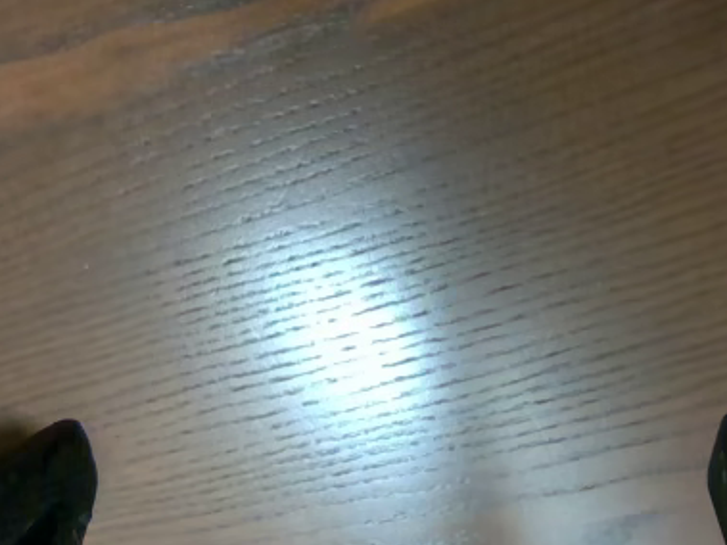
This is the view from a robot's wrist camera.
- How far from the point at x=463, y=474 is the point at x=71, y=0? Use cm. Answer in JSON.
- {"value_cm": 17.9}
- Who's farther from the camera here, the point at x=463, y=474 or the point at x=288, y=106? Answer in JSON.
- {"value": "point at x=463, y=474"}
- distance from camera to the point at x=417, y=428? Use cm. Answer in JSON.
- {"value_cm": 20.2}
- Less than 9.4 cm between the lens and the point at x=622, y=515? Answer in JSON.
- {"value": false}
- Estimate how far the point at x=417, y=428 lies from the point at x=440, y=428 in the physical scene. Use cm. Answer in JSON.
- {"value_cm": 0.7}
